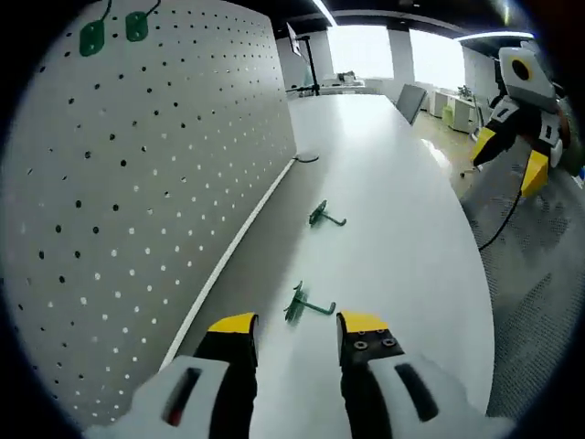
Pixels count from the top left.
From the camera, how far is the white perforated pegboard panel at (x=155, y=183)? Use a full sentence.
The range from the camera to the white perforated pegboard panel at (x=155, y=183) is 14.0 cm.

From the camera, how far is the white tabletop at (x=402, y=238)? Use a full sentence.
The range from the camera to the white tabletop at (x=402, y=238) is 22.5 cm.

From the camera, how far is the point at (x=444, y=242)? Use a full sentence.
The range from the camera to the point at (x=444, y=242) is 20.3 cm.

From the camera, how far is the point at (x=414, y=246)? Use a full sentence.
The range from the camera to the point at (x=414, y=246) is 21.2 cm.

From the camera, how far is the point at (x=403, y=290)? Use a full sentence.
The range from the camera to the point at (x=403, y=290) is 17.5 cm.

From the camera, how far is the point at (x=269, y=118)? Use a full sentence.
The range from the camera to the point at (x=269, y=118) is 31.4 cm.

